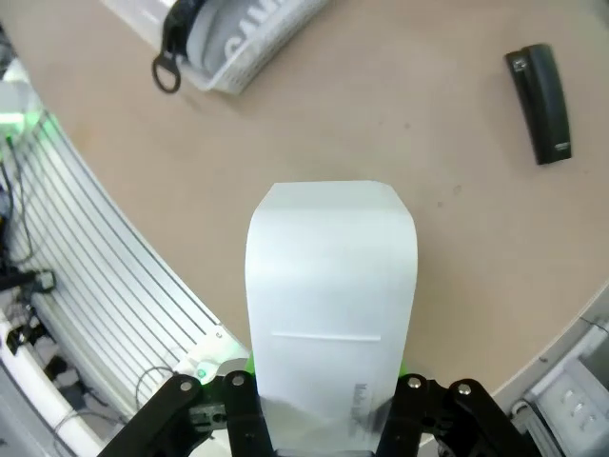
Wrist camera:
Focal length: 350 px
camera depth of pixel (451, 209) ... 0.310m
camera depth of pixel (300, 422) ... 0.105m
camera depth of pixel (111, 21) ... 0.381m
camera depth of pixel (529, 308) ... 0.302m
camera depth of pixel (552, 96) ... 0.225m
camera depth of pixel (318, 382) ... 0.098m
